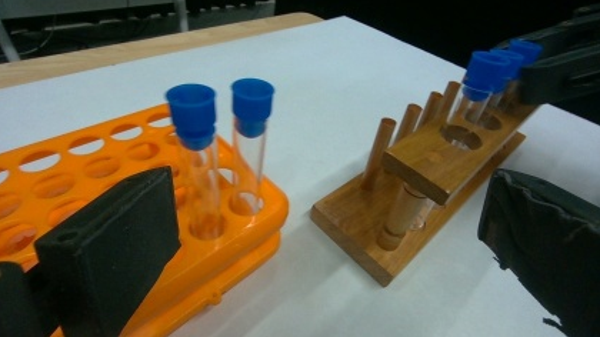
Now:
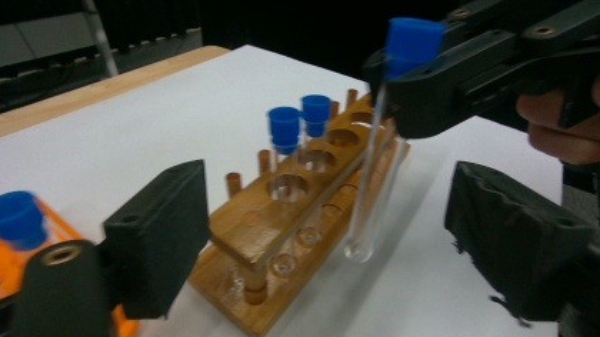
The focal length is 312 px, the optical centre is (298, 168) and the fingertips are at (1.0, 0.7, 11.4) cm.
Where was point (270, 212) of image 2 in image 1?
[450, 154]
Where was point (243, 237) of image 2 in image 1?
[430, 171]
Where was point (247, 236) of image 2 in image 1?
[433, 171]
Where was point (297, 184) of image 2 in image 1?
[464, 140]
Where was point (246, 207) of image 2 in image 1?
[426, 145]
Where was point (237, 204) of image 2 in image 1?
[417, 141]
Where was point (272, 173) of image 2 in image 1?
[445, 121]
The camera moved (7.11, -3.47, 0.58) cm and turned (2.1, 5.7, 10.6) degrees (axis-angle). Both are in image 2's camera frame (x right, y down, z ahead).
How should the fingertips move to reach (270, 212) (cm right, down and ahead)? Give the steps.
Match in image 1: (450, 154)
Lens distortion: small
Without the rotation = (450, 154) rotated by (-2.1, -5.7, -10.6) degrees = (409, 142)
Disparity in x = 409 − 270 = 139 px
Pixels from centre = 409 − 298 = 111 px
Depth = (focal length × move right − pixels from centre × move ahead) ÷ disparity = (312 × 7.11 − 111 × 0.58) ÷ 139 = (2218.32 − 64.38) ÷ 139 = 2153.94 ÷ 139 = 15.5 cm
Right of the camera = (x − centre x) × depth ÷ focal length = (270 − 298) × 15.5 ÷ 312 = -1.4 cm
Down from the camera = (y − centre y) × depth ÷ focal length = (212 − 168) × 15.5 ÷ 312 = 2.2 cm
From the fingertips = (right, down, depth) − fingertips = (-1.4, 2.2, 15.5) − (1.0, 0.7, 11.4) = (-2.4, 1.5, 4.1) cm
Between the fingers? no
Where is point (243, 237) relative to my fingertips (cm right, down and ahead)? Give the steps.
Match in image 1: (430, 171)
Lens distortion: small
Without the rotation = (430, 171) rotated by (-2.1, -5.7, -10.6) degrees = (394, 161)
Disparity in x = 394 − 243 = 151 px
Pixels from centre = 394 − 298 = 96 px
Depth = (focal length × move right − pixels from centre × move ahead) ÷ disparity = (312 × 7.11 − 96 × 0.58) ÷ 151 = (2218.32 − 55.68) ÷ 151 = 2162.64 ÷ 151 = 14.3 cm
Right of the camera = (x − centre x) × depth ÷ focal length = (243 − 298) × 14.3 ÷ 312 = -2.5 cm
Down from the camera = (y − centre y) × depth ÷ focal length = (237 − 168) × 14.3 ÷ 312 = 3.2 cm
From the fingertips = (right, down, depth) − fingertips = (-2.5, 3.2, 14.3) − (1.0, 0.7, 11.4) = (-3.5, 2.5, 2.9) cm
Between the fingers? no
